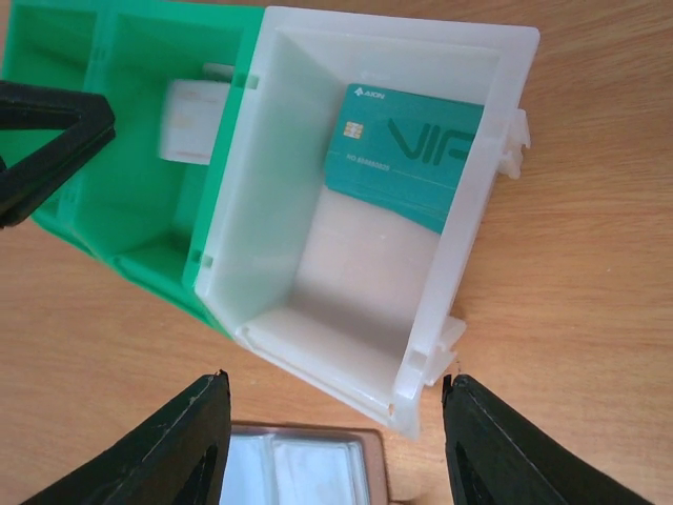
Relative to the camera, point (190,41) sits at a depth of 24.5 cm.
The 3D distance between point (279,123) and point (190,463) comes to 16.5 cm.
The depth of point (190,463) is 7.7 cm.
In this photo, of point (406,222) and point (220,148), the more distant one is point (406,222).
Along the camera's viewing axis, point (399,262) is 23.9 cm out.
